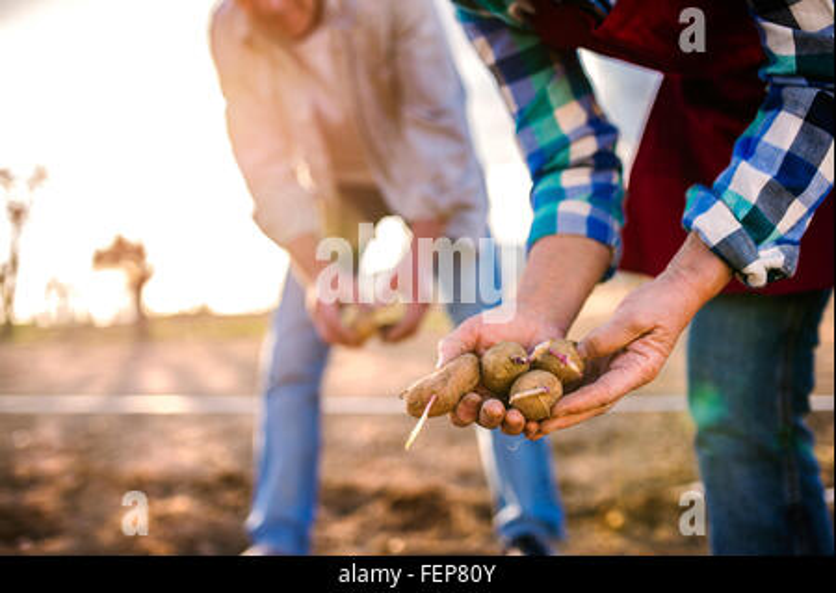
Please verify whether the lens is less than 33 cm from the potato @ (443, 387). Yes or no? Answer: No
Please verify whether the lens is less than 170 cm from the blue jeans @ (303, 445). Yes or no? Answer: Yes
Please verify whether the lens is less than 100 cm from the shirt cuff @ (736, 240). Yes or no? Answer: Yes
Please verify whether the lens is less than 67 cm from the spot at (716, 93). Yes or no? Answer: No
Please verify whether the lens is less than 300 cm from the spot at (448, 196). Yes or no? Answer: Yes
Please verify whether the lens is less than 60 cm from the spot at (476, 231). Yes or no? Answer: No
